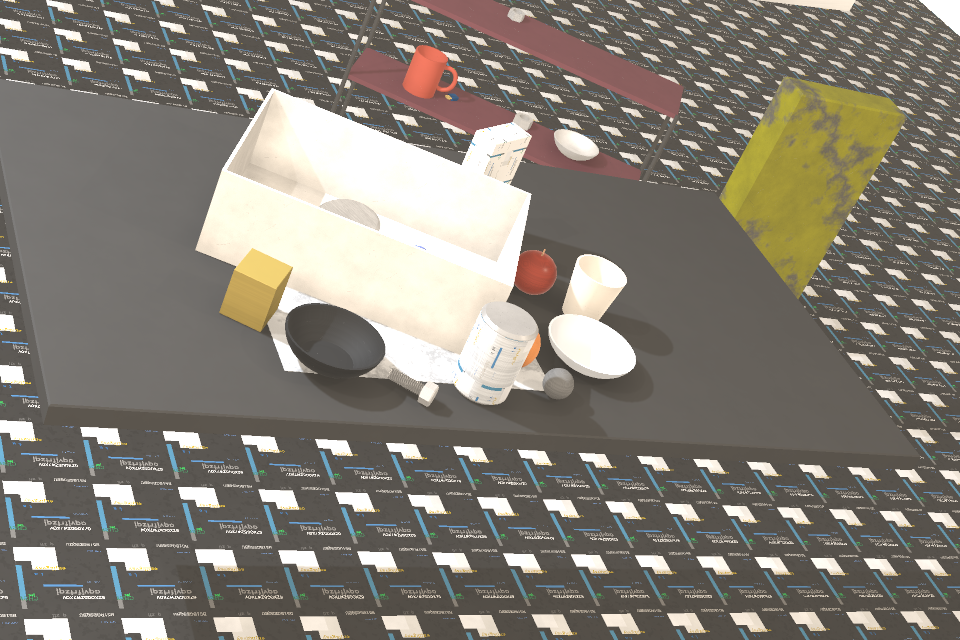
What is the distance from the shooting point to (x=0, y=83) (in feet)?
6.671

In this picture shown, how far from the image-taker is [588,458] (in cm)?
329.6

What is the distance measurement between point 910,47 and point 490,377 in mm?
5458

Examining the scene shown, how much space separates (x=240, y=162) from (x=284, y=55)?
2.436 metres

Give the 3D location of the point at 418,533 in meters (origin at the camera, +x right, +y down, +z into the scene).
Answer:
(-0.117, 0.406, 2.888)

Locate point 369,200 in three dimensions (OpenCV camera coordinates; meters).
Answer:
(-0.154, -0.166, 2.113)

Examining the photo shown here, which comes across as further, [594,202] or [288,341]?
[594,202]

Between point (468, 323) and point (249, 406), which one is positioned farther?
point (468, 323)

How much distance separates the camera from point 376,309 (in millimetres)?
1902

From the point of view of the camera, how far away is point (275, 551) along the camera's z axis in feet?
8.873

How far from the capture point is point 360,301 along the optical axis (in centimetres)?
189.8

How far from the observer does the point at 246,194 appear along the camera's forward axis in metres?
1.839

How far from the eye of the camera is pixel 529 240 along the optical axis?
88.00 inches

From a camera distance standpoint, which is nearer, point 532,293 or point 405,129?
point 532,293

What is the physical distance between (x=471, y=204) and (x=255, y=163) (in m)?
0.305

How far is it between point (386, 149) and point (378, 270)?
10.29 inches

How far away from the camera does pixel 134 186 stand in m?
1.954
